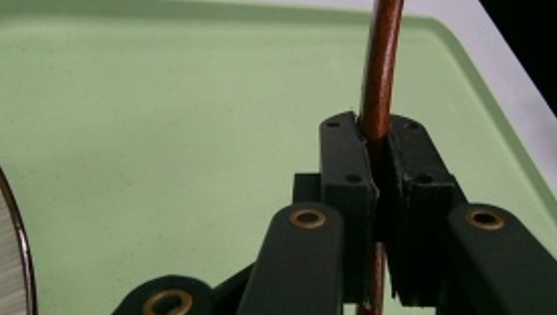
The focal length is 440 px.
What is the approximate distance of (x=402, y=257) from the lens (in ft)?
0.268

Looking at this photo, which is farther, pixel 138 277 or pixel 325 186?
pixel 138 277

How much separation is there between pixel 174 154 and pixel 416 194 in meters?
0.112

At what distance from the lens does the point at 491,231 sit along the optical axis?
6.9 cm

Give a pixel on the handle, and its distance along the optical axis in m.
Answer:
(388, 37), 0.093 m

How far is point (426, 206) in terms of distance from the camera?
0.078 meters

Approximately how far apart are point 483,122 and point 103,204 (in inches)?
12.67

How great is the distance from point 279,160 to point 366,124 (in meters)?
0.104

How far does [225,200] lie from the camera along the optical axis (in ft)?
0.572

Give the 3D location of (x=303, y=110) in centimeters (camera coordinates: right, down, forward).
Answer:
(1.4, -2.5, 22.7)

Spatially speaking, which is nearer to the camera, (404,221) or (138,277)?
(404,221)

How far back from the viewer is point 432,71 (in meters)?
0.347

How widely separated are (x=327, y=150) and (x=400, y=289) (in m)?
0.032

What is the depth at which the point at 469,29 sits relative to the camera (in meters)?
0.465

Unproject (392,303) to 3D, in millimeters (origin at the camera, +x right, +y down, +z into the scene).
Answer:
(54, 69, 202)

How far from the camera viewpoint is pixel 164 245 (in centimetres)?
15.2

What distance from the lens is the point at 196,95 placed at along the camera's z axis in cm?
18.9

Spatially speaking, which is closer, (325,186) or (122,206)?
(325,186)
